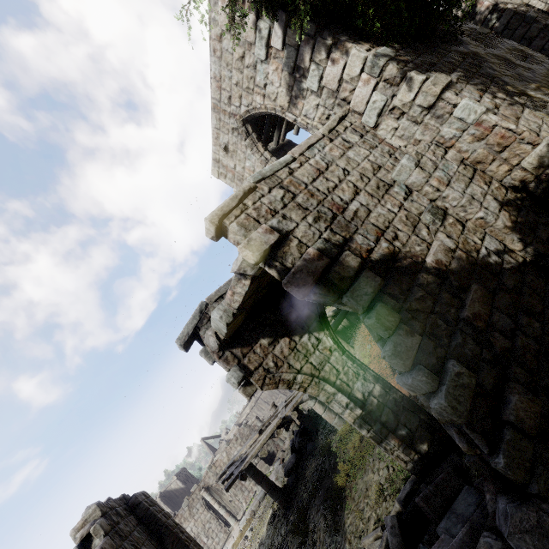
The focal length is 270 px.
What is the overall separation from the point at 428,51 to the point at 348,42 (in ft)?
6.99

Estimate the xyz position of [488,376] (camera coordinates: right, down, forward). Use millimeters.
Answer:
(2983, 1417, 3826)

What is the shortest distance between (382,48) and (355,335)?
1410cm

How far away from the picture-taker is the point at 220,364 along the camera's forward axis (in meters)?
6.60

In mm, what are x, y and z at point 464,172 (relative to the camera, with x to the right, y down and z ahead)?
(3964, -2121, 5727)

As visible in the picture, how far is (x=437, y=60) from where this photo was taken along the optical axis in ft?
20.8

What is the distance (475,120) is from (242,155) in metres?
6.94

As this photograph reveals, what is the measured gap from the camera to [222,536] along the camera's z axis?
943 inches

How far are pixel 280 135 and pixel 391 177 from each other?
831 centimetres

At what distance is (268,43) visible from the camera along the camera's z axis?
6.86m

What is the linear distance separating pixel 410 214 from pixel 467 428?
362 cm

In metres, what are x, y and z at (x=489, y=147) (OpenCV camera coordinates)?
(4.39, -2.59, 5.61)

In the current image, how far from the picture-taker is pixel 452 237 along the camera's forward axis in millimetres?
5117

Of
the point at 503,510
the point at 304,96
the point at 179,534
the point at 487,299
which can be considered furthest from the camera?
the point at 179,534

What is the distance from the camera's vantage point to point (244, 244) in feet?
13.5

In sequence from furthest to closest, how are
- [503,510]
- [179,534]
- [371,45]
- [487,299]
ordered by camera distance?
[179,534] > [371,45] > [487,299] > [503,510]

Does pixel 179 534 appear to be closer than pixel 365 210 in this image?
No

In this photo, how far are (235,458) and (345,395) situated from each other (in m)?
8.79

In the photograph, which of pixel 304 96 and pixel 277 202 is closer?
pixel 277 202

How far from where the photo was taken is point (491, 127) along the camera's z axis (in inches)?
212

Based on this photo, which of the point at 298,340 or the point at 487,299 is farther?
the point at 298,340

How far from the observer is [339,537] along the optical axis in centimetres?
821

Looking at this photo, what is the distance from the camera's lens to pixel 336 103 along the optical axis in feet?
22.4
